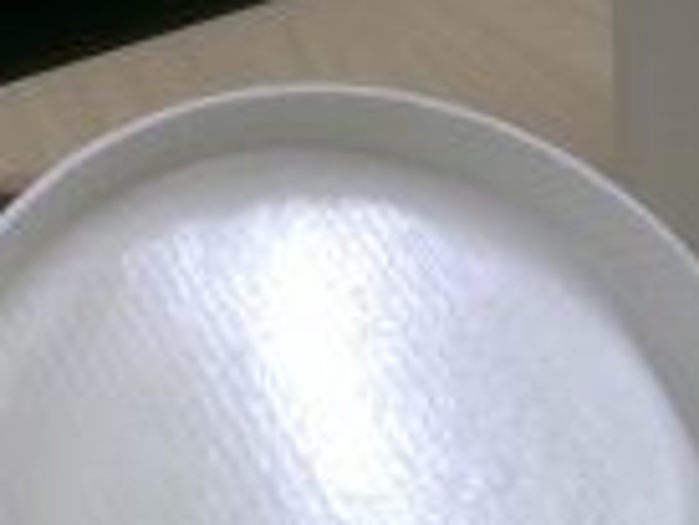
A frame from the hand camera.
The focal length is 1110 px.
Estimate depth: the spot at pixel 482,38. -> 0.444 metres
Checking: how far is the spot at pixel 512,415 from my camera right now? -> 0.080 metres
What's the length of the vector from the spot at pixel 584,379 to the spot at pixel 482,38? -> 0.376 metres
